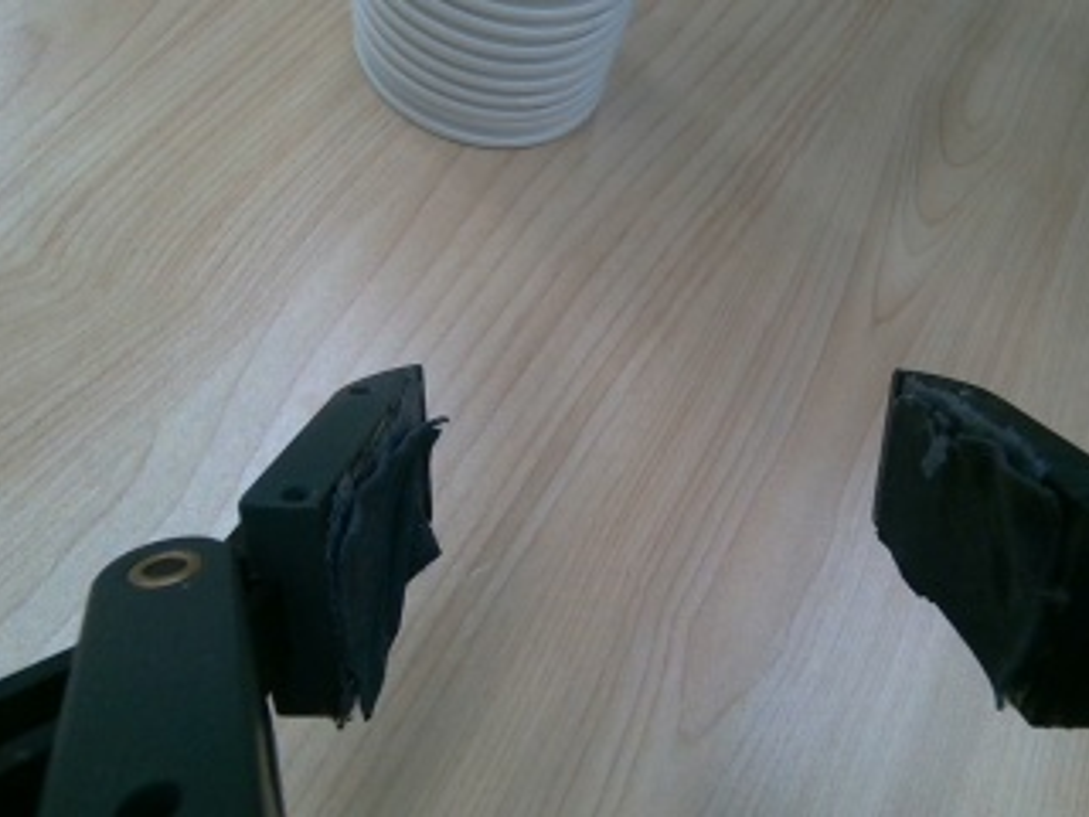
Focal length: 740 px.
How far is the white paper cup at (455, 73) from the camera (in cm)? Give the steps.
Actual size ≈ 6.4 cm
Edge pixels: (365, 73), (607, 73)
Size in the image = 607 - 365 = 242 px
Distance from the camera = focal length · actual size / size in the image = 740 · 6.4 / 242 = 19.6 cm
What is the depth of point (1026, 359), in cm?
22.2
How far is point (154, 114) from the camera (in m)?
0.182
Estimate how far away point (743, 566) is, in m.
0.175
